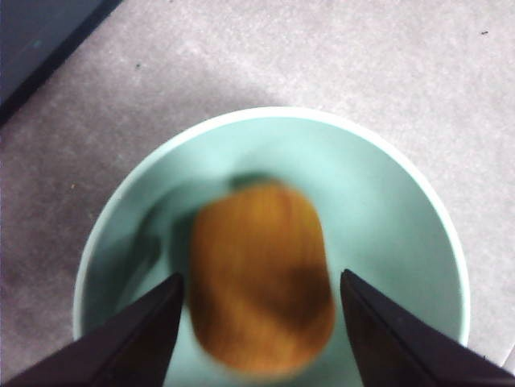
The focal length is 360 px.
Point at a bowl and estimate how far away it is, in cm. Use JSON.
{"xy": [389, 230], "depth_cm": 14.3}
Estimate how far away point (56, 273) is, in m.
0.152
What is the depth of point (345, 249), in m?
0.168
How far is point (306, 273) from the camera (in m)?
0.121
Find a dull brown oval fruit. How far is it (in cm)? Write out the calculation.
Pixel: (261, 304)
Opposite edges: (189, 293), (327, 269)
Apparent span = √((327 - 189)² + (293 - 269)²) = 140 px
True span ≈ 4.8 cm
Depth = focal length × true span / apparent span = 360 × 4.8 / 140 = 12.3 cm
